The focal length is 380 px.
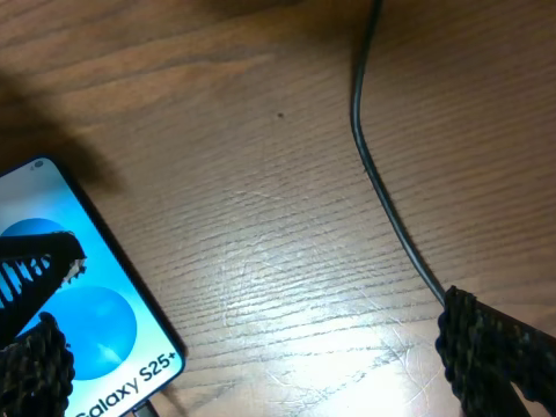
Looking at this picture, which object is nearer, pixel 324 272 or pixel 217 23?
pixel 217 23

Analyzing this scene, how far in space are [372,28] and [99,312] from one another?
0.714 ft

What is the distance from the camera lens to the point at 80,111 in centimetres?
20.1

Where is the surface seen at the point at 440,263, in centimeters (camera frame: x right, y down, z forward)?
(8.9, 3.0, 21.6)

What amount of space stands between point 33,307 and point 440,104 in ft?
0.694

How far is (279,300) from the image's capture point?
0.738ft

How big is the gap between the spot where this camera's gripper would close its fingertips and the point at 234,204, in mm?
124

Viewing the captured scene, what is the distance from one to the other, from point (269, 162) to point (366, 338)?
0.119 metres

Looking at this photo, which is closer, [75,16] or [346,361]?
[75,16]

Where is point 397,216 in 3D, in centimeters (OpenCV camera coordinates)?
(6.4, 0.4, 21.0)

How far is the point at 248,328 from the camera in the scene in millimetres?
230

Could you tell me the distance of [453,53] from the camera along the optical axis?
19.0 cm

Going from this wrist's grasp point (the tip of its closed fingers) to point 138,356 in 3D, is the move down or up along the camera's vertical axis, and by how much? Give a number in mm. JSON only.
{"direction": "down", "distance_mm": 56}

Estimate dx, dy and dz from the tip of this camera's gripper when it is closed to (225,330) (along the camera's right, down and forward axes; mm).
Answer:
(-23, 41, 137)

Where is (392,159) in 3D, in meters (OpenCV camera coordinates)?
(0.059, -0.026, 0.203)

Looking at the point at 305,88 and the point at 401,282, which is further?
the point at 401,282

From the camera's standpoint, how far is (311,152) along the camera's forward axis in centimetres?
20.3

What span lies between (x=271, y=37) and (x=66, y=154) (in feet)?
0.436

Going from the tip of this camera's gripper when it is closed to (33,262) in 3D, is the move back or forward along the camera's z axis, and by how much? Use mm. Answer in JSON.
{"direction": "forward", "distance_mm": 59}

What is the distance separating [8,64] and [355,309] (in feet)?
0.796

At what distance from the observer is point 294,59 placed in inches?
7.58

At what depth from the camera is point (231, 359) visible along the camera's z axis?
0.774ft

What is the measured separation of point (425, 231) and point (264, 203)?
88 mm

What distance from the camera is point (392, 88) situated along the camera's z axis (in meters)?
0.195

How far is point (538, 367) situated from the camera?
2.81 inches
